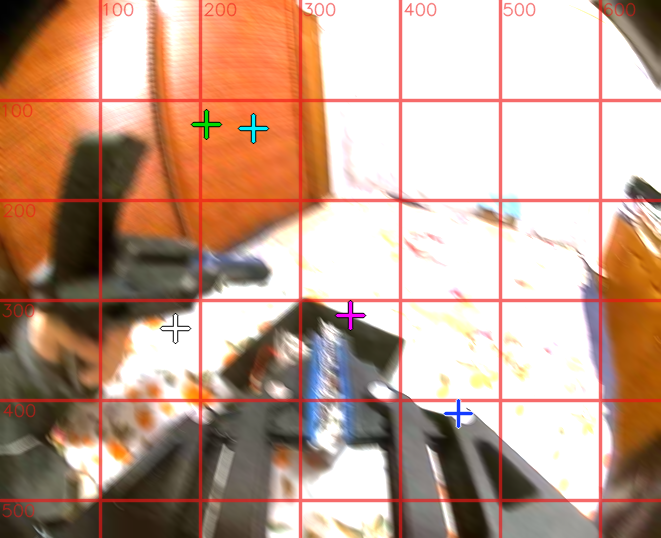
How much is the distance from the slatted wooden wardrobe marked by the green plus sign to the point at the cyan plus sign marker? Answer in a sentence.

It's about 231 mm.

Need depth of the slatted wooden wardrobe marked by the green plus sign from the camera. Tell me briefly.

749 mm or so.

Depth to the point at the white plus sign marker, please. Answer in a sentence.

It's 333 mm away.

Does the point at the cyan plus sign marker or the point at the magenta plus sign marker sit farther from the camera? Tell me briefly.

The point at the cyan plus sign marker.

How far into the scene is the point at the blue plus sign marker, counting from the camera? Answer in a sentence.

I'd estimate 65 mm.

